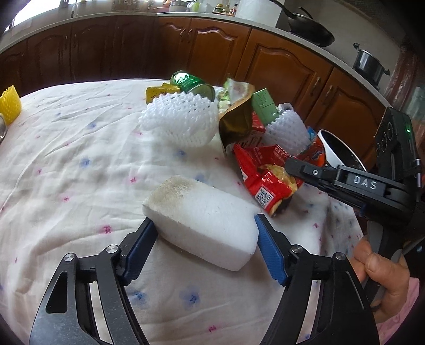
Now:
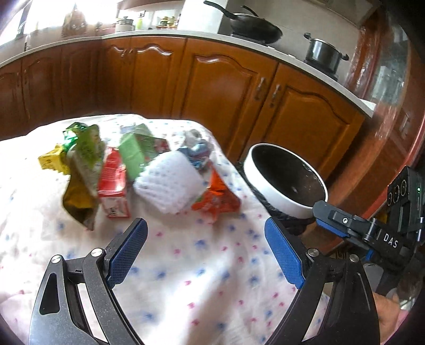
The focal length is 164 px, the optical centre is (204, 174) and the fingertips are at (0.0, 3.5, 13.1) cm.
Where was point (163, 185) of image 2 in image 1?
[288, 134]
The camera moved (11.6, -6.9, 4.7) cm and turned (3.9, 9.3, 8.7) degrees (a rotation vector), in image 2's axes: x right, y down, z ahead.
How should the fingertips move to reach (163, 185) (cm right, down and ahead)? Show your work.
Match in image 1: (288, 134)
Lens distortion: too large to triangulate
Depth: about 16.0 cm
Right of the camera = (x - centre x) * depth / focal length = (163 - 204) * 16.0 / 164 = -4.0 cm
Down from the camera = (y - centre y) * depth / focal length = (185 - 174) * 16.0 / 164 = 1.1 cm
From the fingertips = (right, down, depth) - fingertips = (-4.0, 1.1, 16.0) - (0.0, 3.5, 13.1) = (-4.0, -2.4, 2.9) cm
Between the fingers? no
